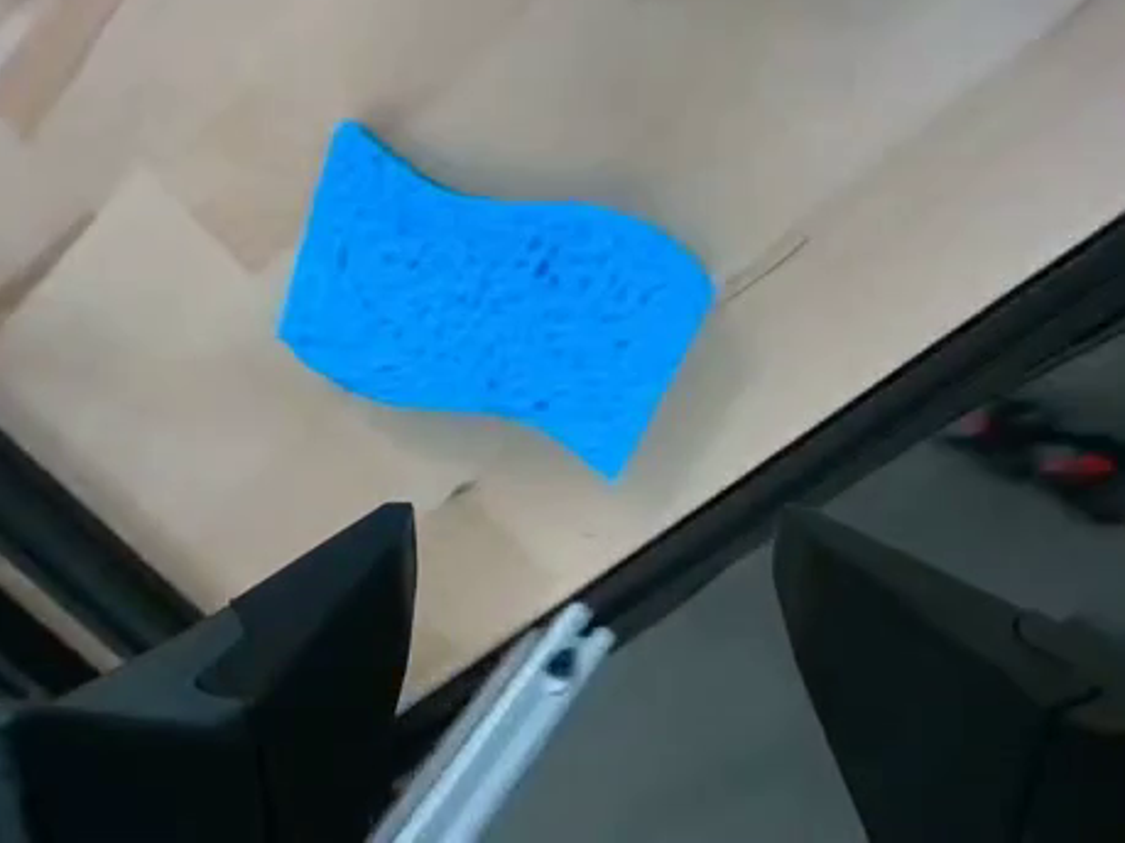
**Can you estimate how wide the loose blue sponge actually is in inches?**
2.4 inches

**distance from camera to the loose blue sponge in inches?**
8.6 inches

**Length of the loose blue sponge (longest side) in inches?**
4.3 inches

